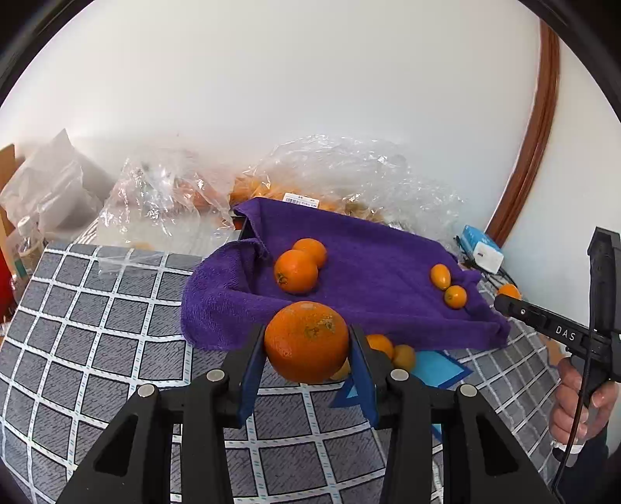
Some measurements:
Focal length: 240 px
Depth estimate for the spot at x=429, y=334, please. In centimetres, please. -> approx. 20.6 centimetres
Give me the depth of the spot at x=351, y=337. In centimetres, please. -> approx. 10.4 centimetres
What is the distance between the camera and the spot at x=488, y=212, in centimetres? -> approx. 57.3 centimetres
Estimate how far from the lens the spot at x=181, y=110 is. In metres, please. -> approx. 0.324 metres
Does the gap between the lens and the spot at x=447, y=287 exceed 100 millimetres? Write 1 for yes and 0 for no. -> 1
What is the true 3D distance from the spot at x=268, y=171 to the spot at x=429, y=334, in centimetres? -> approx. 33.6 centimetres
